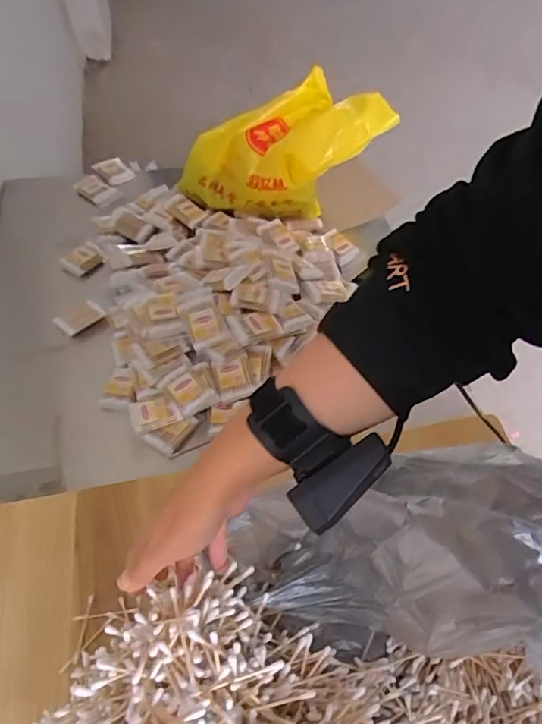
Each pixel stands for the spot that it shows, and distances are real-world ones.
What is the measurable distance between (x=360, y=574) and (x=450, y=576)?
3.28 inches

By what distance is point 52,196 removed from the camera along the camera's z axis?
3.861 ft

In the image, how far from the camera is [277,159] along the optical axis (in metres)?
0.989

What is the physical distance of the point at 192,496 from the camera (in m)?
0.304

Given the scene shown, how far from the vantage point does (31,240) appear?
111.1cm

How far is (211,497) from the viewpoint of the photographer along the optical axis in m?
0.307

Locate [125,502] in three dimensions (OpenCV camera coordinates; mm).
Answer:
(-183, 183, 630)

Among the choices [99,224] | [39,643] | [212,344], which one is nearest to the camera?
[39,643]

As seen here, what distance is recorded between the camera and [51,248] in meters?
1.110

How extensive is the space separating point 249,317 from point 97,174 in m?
0.677

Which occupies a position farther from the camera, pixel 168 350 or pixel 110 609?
pixel 168 350

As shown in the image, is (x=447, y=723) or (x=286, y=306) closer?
(x=447, y=723)

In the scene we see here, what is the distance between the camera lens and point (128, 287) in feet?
3.112

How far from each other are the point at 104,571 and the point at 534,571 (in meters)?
0.473

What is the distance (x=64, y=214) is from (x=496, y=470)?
1.037m

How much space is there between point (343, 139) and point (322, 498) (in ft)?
2.869

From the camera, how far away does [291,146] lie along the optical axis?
981 mm

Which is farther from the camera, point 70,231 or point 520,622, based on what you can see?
point 70,231

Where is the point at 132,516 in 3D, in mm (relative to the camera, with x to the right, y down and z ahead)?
(-171, 197, 615)

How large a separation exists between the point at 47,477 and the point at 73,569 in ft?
0.634

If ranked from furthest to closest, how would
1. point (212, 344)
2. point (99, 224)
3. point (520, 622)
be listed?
point (99, 224)
point (212, 344)
point (520, 622)

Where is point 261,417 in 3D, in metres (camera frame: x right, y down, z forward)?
(-0.004, 0.036, 0.302)

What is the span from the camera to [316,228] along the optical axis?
109.3cm
